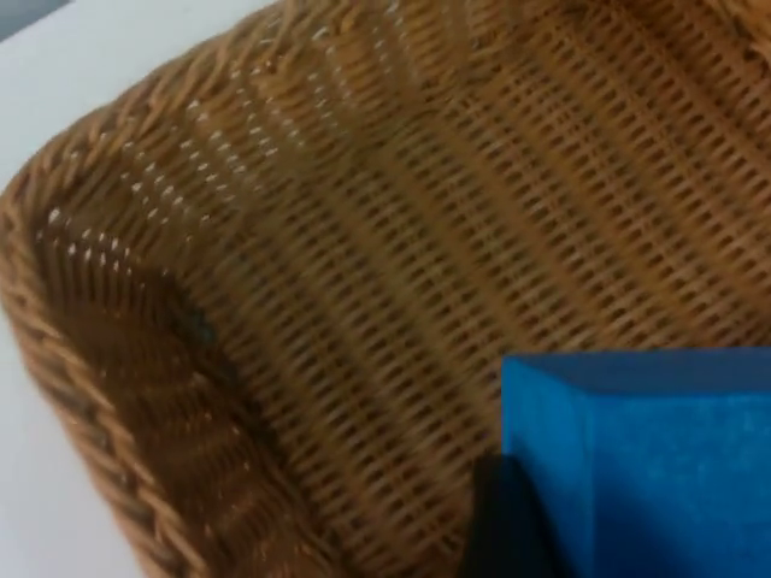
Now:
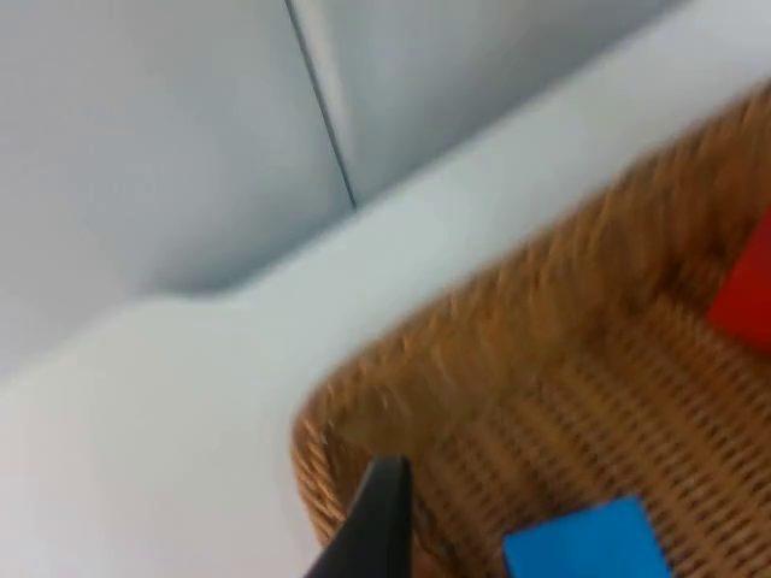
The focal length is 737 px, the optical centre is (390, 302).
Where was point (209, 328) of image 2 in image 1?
out of view
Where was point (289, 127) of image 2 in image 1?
out of view
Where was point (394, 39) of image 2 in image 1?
out of view
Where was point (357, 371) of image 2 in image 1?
[81, 137]
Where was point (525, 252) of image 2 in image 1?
out of view
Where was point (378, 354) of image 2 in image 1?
[108, 115]
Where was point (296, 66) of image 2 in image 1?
out of view
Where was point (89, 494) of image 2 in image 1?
out of view
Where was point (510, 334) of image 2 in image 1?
[300, 97]
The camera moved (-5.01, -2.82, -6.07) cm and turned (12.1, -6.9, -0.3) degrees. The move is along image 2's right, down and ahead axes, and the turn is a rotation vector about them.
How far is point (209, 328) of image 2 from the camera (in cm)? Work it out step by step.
Match in image 1: out of view, so can't triangulate
Estimated depth ≈ 38.0 cm
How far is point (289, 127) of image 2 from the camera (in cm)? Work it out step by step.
Match in image 1: out of view, so can't triangulate
Estimated depth ≈ 36.1 cm
